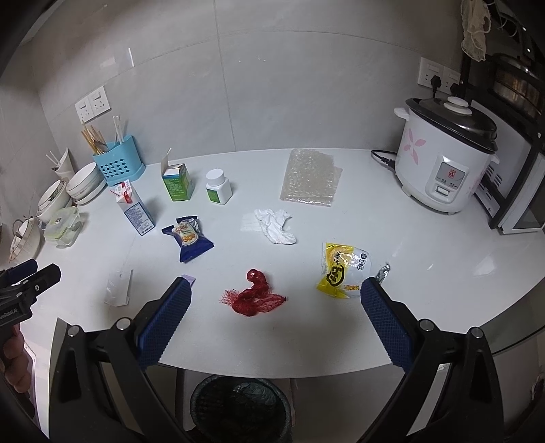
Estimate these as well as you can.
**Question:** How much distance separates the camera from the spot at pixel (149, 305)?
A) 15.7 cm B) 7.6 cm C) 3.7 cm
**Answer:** B

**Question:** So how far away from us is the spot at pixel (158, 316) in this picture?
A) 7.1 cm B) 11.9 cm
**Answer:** A

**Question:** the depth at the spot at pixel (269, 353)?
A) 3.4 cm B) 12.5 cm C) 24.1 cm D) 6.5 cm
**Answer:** C

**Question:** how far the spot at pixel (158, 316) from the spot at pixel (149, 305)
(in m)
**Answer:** 0.009 m

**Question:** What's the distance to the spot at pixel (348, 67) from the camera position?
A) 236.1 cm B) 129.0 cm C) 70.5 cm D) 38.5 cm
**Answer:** D

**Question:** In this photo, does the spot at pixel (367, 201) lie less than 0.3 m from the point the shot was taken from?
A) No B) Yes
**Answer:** A

